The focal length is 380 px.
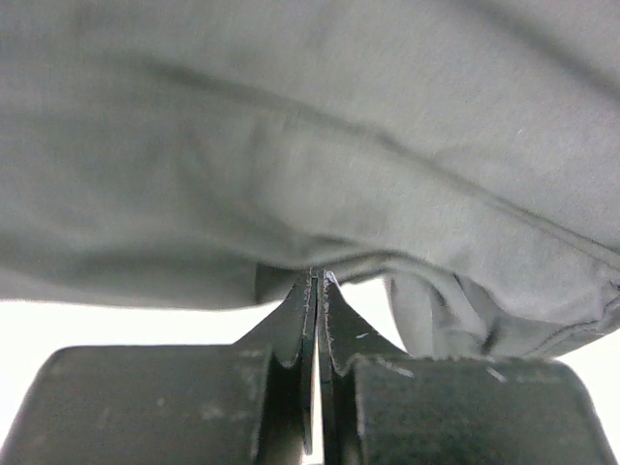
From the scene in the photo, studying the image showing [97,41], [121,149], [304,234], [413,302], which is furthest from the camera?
[413,302]

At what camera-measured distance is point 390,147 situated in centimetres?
14.0

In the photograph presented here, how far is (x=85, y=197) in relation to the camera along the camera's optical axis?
138mm

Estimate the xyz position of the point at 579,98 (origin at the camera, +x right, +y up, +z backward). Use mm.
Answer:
(101, 52, -143)

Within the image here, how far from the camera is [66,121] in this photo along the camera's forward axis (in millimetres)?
125

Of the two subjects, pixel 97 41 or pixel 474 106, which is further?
pixel 474 106

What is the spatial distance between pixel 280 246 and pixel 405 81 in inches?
3.14

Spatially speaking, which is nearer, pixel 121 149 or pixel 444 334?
pixel 121 149

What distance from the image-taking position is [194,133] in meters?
0.133

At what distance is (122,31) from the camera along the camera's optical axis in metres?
0.112

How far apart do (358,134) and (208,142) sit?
0.054 meters

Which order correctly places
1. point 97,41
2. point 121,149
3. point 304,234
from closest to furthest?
1. point 97,41
2. point 121,149
3. point 304,234

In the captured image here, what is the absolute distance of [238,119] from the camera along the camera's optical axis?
0.430 feet

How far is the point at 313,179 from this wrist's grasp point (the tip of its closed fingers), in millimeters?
40

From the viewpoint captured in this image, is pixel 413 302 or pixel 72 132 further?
pixel 413 302

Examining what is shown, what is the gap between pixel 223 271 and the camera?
0.562 feet

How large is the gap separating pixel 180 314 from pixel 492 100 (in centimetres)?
17.0

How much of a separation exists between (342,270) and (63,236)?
4.47 inches

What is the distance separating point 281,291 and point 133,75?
0.347ft

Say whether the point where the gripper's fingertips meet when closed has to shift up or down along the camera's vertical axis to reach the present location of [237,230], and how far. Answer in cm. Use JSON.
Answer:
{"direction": "up", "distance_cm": 2.0}

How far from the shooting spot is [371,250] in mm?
166

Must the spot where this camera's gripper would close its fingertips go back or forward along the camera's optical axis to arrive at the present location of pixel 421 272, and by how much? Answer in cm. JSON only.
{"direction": "forward", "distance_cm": 2.2}

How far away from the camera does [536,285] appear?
0.177 metres

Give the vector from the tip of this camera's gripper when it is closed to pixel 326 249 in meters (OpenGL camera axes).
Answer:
(0.004, 0.012, -0.013)

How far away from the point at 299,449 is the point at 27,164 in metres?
0.129

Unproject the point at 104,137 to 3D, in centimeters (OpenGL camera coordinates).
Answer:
(-7.3, 3.3, -13.0)

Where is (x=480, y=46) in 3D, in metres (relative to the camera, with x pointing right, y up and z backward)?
(0.057, 0.064, -0.128)
